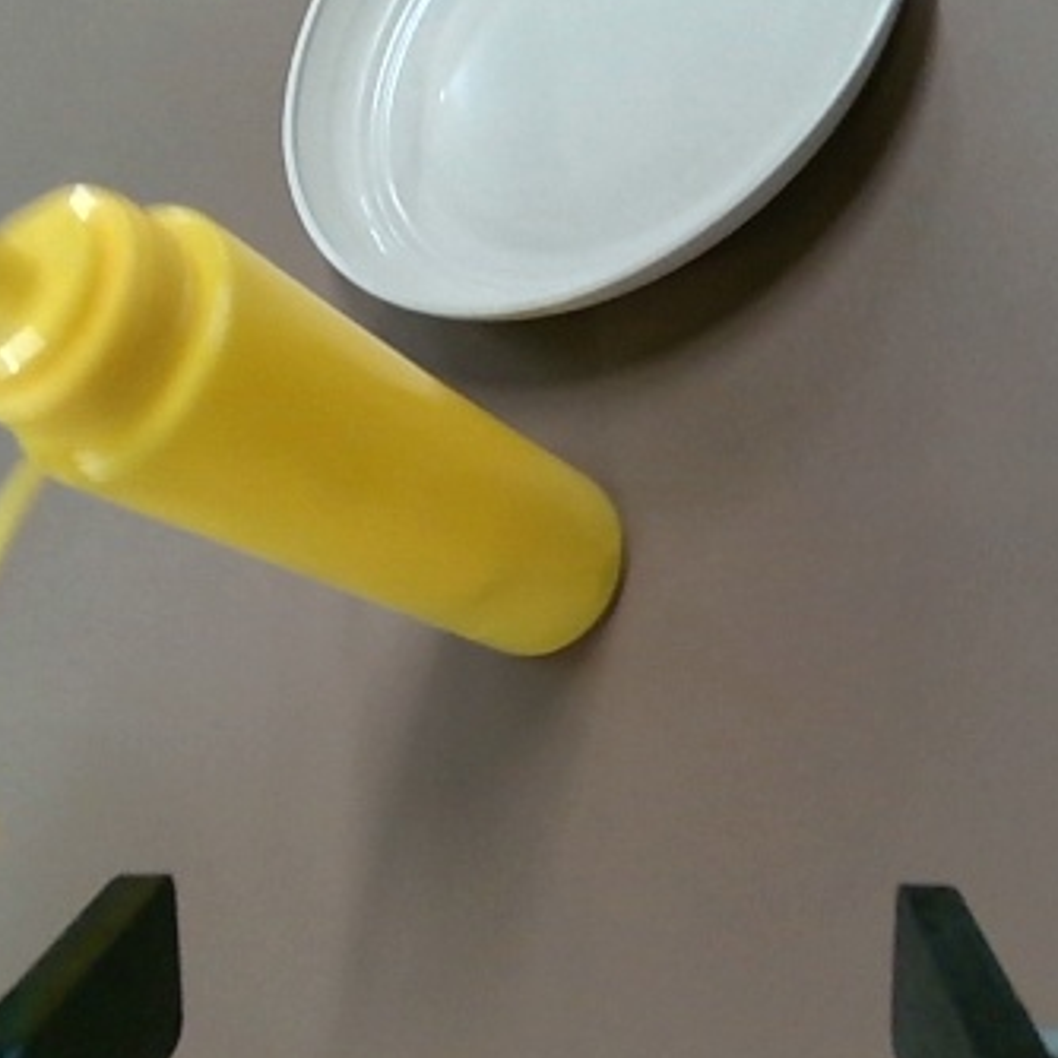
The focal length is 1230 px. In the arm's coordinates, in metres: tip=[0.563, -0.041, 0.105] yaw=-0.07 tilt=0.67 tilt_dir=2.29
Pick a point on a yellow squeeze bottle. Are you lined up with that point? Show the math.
Yellow squeeze bottle: pixel (293, 445)
Spot straight below the gripper: (830, 901)
Gap right in the picture ≈ -0.041 m
Gap up in the picture ≈ 0.071 m
Picture right, in the arm's axes = (cos(yaw), sin(yaw)) = (cos(-0.07), sin(-0.07)) = (0.998, -0.070)
Picture up, in the arm's axes = (-sin(yaw), cos(yaw)) = (0.070, 0.998)
Move = gap right × picture right + gap up × picture up = -0.041 × (0.998, -0.070) + 0.071 × (0.070, 0.998) = (-0.036, 0.074) m
New position = tip + move = (0.563, -0.041) + (-0.036, 0.074) = (0.527, 0.033) m
Distance to move = √((-0.036)² + 0.074²) = 0.082 m
Lined up (within 0.02 m)? 0.082 ≥ 0.02, so no
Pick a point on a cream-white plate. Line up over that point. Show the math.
Cream-white plate: pixel (606, 1)
Spot straight below the gripper: (830, 901)
Gap right in the picture ≈ -0.049 m
Gap up in the picture ≈ 0.248 m
Picture right, in the arm's axes = (cos(yaw), sin(yaw)) = (cos(-0.07), sin(-0.07)) = (0.998, -0.070)
Picture up, in the arm's axes = (-sin(yaw), cos(yaw)) = (0.070, 0.998)
Move = gap right × picture right + gap up × picture up = -0.049 × (0.998, -0.070) + 0.248 × (0.070, 0.998) = (-0.032, 0.251) m
New position = tip + move = (0.563, -0.041) + (-0.032, 0.251) = (0.531, 0.210) m
Distance to move = √((-0.032)² + 0.251²) = 0.253 m
Lined up before moving (within 0.02 m)? 0.253 ≥ 0.02, so no
